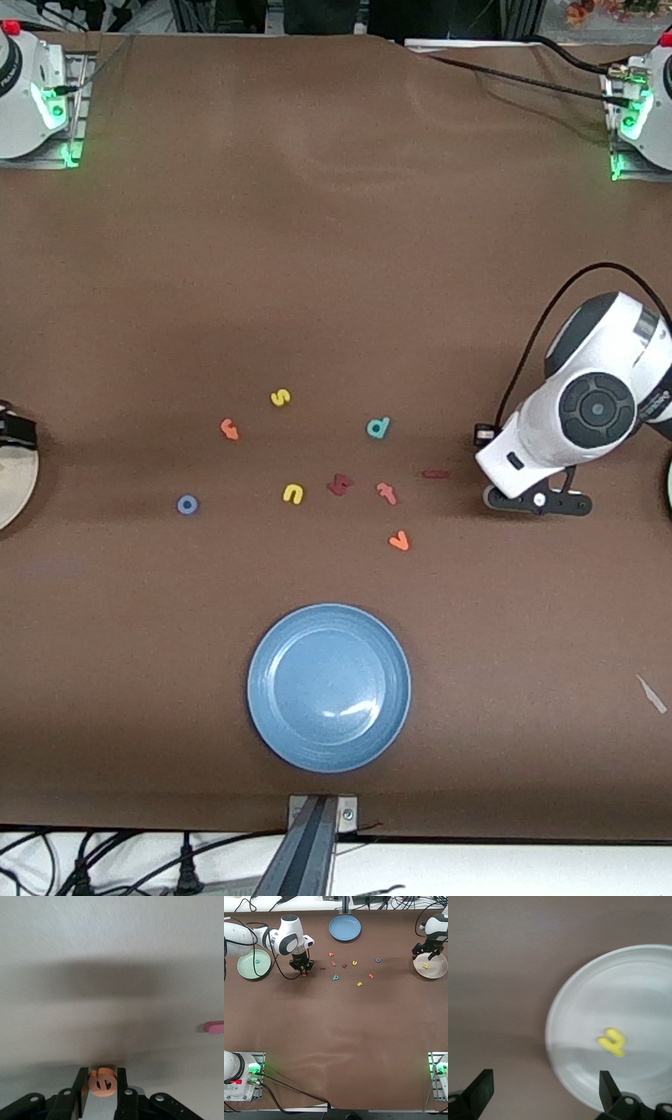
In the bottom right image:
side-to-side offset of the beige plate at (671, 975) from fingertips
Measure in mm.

126mm right, approximately.

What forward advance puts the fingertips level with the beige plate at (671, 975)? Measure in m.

0.03m from the fingertips.

